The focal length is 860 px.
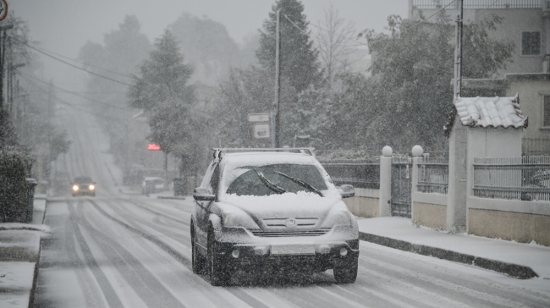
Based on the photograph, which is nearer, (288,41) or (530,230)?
(530,230)

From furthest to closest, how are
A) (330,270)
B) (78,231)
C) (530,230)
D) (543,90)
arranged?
1. (543,90)
2. (78,231)
3. (530,230)
4. (330,270)

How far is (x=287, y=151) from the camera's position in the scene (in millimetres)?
14078

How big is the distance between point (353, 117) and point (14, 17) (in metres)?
35.1

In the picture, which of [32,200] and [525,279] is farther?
[32,200]

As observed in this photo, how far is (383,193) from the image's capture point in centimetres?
2539

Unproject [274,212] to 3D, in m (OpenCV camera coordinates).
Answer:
(-0.01, 0.77, 11.33)

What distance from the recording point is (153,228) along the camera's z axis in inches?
955

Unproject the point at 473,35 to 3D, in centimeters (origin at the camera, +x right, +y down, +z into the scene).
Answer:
(1126, -674, 4888)

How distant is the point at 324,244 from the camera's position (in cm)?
1121

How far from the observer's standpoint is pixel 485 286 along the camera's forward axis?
11.5 meters

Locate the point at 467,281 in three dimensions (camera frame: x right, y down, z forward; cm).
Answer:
(269, 178, 1205)

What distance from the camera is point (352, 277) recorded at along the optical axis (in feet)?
38.0

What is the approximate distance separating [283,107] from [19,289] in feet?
174

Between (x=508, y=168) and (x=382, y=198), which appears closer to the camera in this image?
(x=508, y=168)

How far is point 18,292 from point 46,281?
8.05ft

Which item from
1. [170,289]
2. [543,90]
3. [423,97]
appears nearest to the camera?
[170,289]

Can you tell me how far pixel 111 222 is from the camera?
27.5m

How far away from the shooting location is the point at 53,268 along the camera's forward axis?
45.9 feet

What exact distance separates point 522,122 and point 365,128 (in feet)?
108

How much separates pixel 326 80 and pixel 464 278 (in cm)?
6188

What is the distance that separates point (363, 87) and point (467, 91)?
298 inches

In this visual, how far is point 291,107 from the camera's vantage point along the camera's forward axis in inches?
2525
